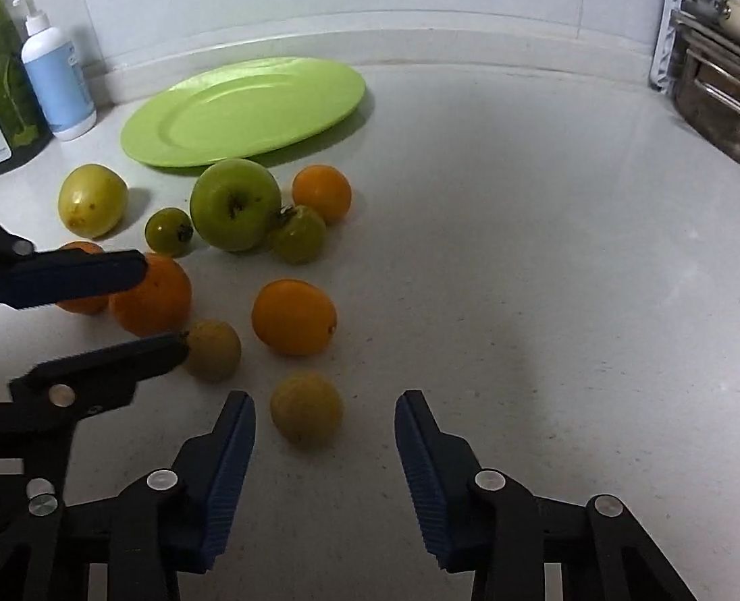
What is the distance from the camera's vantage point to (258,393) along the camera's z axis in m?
0.167

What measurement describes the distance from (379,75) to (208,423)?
37.7 cm

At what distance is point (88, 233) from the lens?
0.716ft

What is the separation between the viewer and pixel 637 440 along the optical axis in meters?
0.148

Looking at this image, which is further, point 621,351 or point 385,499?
point 621,351

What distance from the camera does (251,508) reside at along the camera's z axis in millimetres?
136

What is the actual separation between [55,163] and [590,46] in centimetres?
62.9

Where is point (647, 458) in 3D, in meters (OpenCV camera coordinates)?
(0.122, 0.068, 0.142)

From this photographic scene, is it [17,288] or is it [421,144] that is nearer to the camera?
[17,288]

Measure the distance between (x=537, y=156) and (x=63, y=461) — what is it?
1.074 ft

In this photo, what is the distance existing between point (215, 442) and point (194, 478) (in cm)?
1.4

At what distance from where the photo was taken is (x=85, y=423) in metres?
0.153

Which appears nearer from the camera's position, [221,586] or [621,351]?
[221,586]

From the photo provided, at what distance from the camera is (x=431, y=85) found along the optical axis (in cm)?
37.1

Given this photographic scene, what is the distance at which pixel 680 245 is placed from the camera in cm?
22.6

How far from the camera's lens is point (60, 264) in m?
0.108

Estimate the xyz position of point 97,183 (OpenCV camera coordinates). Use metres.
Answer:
(-0.167, -0.073, 0.210)

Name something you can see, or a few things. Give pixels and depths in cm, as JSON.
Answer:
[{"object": "green apple", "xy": [236, 204], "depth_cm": 19.3}, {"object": "orange", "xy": [296, 315], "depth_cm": 16.4}, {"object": "green plate", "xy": [245, 109], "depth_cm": 33.4}, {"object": "yellow-green fruit", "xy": [93, 200], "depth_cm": 20.8}, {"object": "pump bottle", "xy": [57, 72], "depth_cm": 28.9}, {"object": "white counter", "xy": [556, 298], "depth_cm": 19.8}]
